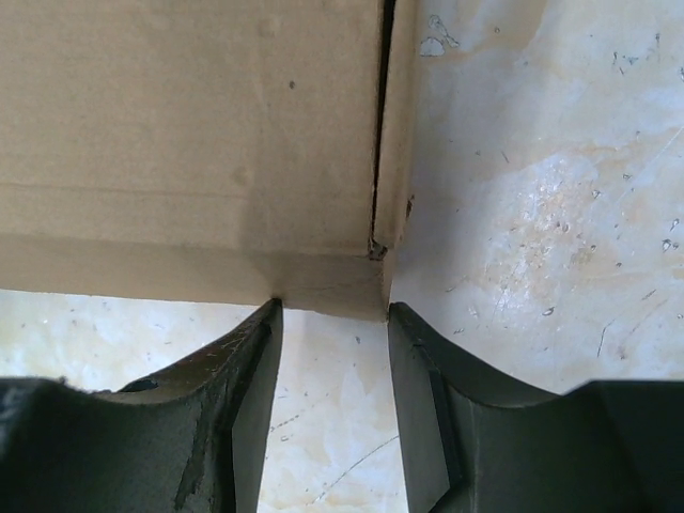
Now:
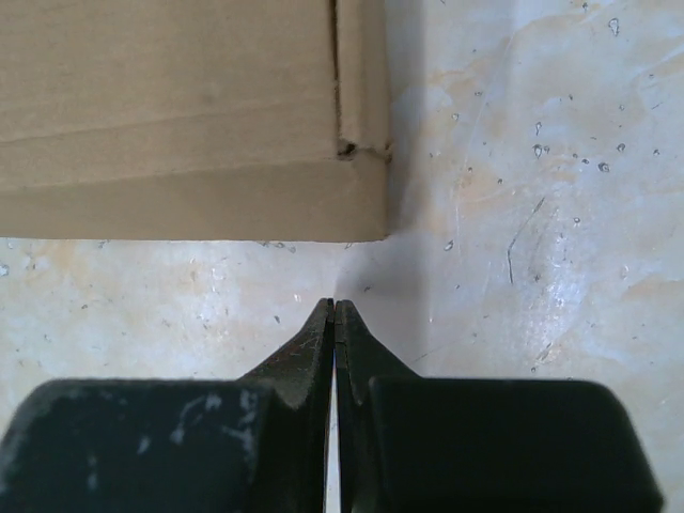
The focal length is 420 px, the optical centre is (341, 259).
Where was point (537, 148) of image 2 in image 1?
[666, 242]
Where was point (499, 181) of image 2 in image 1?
[618, 264]
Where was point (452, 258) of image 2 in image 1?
[548, 323]
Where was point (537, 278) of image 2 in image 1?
[622, 357]
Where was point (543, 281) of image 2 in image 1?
[627, 361]
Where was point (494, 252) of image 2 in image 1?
[590, 327]
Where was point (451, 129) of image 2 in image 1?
[587, 205]
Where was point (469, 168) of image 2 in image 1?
[593, 245]
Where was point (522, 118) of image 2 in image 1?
[661, 210]
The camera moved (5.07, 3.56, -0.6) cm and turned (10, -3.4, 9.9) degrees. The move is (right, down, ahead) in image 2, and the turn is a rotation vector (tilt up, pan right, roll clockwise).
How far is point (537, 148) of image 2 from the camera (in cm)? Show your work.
In image 1: (666, 242)
Lens distortion: small
Corrected for the turn = (666, 242) rotated by (-10, 3.4, -9.9) degrees = (705, 256)
Parallax in x = 705 - 537 = 168 px
Pixels from centre = 705 - 341 = 364 px
Depth = (focal length * move right - pixels from centre * move ahead) / parallax = (420 * 5.07 - 364 * (-0.6)) / 168 = (2129.4 - (-218.4)) / 168 = 2347.8 / 168 = 14.0 cm
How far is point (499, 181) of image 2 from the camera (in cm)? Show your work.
In image 1: (618, 264)
Lens distortion: small
Corrected for the turn = (618, 264) rotated by (-10, 3.4, -9.9) degrees = (660, 287)
Parallax in x = 660 - 499 = 161 px
Pixels from centre = 660 - 341 = 319 px
Depth = (focal length * move right - pixels from centre * move ahead) / parallax = (420 * 5.07 - 319 * (-0.6)) / 161 = (2129.4 - (-191.4)) / 161 = 2320.8 / 161 = 14.4 cm
